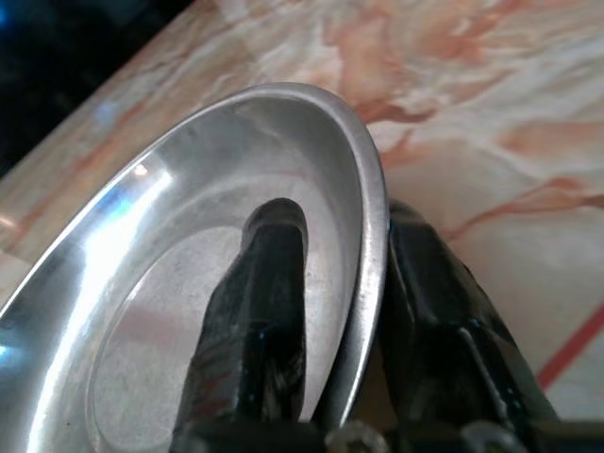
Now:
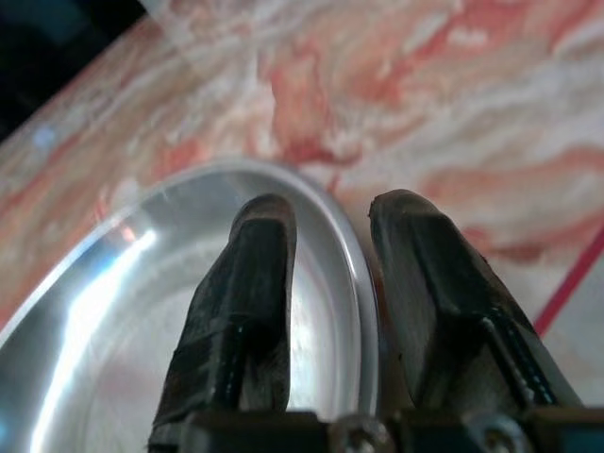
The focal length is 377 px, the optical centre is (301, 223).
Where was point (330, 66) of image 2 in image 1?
[400, 27]
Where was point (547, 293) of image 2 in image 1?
out of view
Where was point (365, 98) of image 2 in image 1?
[440, 55]
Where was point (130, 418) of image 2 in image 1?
hidden
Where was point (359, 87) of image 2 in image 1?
[433, 45]
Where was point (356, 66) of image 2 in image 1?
[429, 25]
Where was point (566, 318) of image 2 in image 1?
out of view
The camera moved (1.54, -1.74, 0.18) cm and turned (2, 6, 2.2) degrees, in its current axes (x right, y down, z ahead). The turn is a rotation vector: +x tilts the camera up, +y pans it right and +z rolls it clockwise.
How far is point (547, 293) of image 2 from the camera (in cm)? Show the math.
In image 1: out of view, so can't triangulate
Depth by eye: about 11.2 cm
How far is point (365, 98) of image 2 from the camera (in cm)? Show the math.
In image 1: (440, 55)
Lens distortion: small
With the camera's turn undone = (440, 55) rotated by (-2, -6, -2.2) degrees = (389, 71)
Shift in y = 71 - 98 = -27 px
Pixels from centre = 71 - 223 = -152 px
Depth = (focal length * move down - pixels from centre * move ahead) / shift = (377 * (-1.74) - (-152) * 0.18) / (-27) = (-655.98 - (-27.36)) / (-27) = -628.62 / (-27) = 23.3 cm
